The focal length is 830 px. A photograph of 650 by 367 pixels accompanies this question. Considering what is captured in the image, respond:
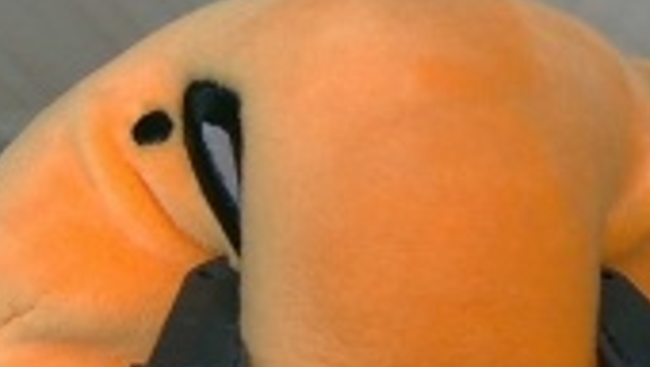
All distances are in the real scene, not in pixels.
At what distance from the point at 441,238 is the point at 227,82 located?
3.1cm

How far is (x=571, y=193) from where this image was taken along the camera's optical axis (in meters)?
0.087

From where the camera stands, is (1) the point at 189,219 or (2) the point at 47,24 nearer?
(1) the point at 189,219

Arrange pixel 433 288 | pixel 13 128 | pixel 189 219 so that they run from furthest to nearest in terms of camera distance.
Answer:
pixel 13 128, pixel 189 219, pixel 433 288

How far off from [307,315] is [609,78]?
52 millimetres

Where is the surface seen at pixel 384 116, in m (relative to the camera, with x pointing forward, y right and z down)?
(0.085, 0.006, -0.007)

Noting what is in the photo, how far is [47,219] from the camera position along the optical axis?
4.11 inches

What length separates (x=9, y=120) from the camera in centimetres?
21.2

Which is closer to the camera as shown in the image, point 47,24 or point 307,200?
point 307,200

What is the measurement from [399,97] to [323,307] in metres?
0.023

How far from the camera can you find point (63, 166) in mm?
107

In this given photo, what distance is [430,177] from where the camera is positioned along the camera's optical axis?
0.082m

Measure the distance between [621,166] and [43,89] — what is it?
156mm

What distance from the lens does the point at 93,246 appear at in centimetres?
10.4

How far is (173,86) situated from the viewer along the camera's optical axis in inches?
3.94

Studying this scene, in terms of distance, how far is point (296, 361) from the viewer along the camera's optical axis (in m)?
0.077

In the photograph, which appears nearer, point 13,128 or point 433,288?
point 433,288

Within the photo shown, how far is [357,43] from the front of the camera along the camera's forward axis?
8.8 centimetres

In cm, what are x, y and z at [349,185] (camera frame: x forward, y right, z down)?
(8.2, 0.2, 0.0)

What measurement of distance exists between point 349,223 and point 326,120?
0.011 m

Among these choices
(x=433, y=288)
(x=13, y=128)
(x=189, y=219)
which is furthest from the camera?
(x=13, y=128)

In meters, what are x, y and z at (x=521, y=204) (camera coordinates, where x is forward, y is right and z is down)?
(0.083, 0.020, 0.002)
